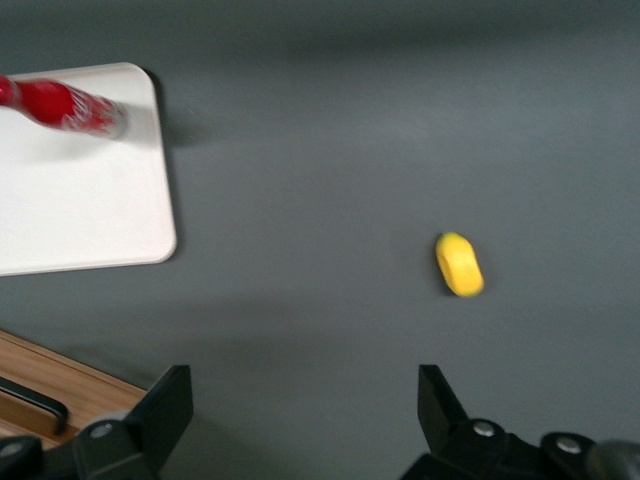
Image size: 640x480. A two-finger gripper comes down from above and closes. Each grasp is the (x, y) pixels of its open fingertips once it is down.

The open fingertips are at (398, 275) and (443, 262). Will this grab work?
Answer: No

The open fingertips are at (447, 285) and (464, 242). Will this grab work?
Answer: No

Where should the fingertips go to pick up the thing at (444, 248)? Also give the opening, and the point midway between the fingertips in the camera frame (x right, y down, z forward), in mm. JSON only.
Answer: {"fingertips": [[433, 271], [478, 257]], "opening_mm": 60, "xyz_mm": [172, 31, 503]}

